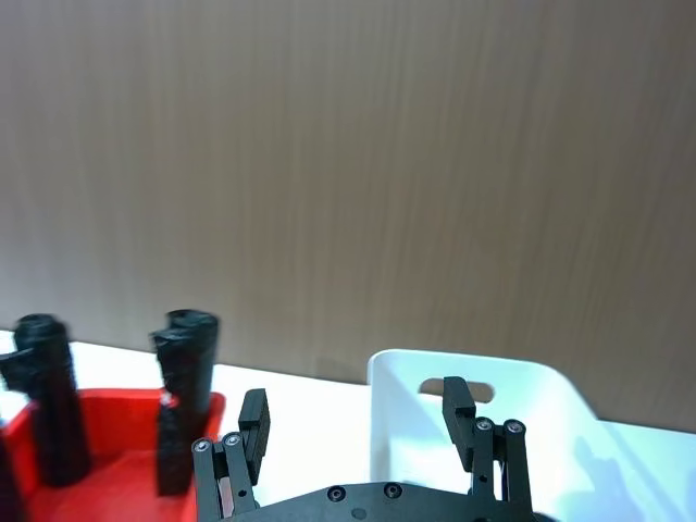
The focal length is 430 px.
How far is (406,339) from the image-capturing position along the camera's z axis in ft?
1.79

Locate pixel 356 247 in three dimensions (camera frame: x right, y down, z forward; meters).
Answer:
(0.012, -0.017, 0.512)

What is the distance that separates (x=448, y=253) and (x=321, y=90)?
23.1 centimetres

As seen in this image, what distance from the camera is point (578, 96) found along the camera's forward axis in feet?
1.39

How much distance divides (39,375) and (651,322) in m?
0.63

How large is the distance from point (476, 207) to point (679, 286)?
0.24m

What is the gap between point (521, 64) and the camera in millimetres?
422

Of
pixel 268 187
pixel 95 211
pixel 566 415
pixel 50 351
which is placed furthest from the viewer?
pixel 95 211

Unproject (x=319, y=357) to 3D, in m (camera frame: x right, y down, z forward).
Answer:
(-0.035, 0.128, 0.572)

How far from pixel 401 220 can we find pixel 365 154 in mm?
84

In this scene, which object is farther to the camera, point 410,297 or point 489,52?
point 410,297

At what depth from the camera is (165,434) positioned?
37.4 centimetres

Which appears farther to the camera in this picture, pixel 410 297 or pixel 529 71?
pixel 410 297

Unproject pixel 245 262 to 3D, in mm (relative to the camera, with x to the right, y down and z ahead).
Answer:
(-126, 1, 539)

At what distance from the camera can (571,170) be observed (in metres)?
0.45

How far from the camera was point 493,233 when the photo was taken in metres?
0.48

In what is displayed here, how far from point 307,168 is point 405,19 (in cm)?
18.2

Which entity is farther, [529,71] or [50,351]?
[529,71]

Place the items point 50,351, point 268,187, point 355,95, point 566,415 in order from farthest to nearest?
point 268,187 → point 355,95 → point 566,415 → point 50,351

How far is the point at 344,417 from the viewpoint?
51.5 cm

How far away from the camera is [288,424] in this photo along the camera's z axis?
1.630 ft

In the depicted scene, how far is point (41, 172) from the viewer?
1.760ft

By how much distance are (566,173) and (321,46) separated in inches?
11.40
